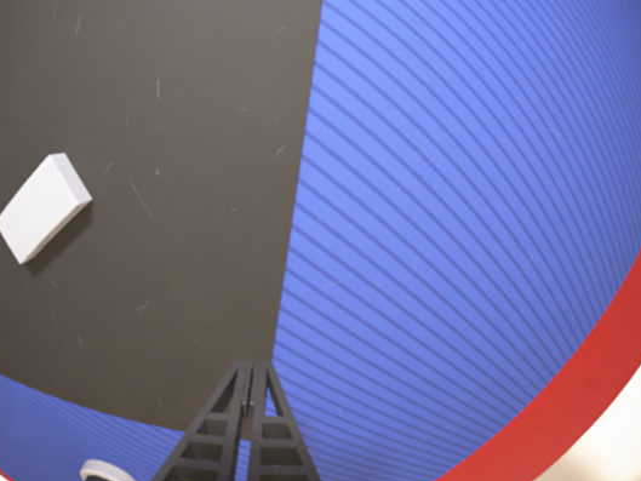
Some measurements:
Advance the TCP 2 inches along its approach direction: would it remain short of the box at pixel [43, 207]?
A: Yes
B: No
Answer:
A
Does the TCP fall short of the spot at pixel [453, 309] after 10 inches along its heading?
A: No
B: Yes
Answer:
A
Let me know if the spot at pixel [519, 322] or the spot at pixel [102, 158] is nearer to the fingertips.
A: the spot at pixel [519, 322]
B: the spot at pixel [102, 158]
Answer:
B
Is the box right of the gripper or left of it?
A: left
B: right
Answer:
A
